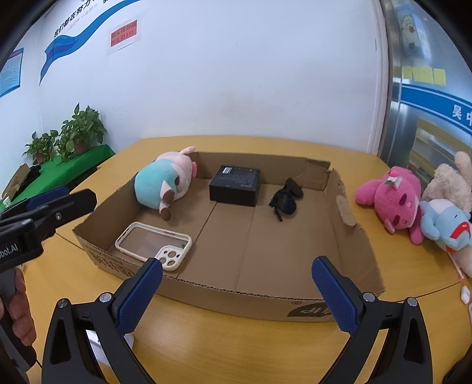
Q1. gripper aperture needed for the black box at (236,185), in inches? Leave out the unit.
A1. 4.1

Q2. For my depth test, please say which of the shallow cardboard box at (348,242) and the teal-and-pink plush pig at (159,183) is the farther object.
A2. teal-and-pink plush pig

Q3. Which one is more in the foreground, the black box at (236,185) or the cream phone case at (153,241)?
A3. cream phone case

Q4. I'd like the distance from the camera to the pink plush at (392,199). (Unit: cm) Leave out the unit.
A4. 28.2

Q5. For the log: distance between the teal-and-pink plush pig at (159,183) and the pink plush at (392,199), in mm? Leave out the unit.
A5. 483

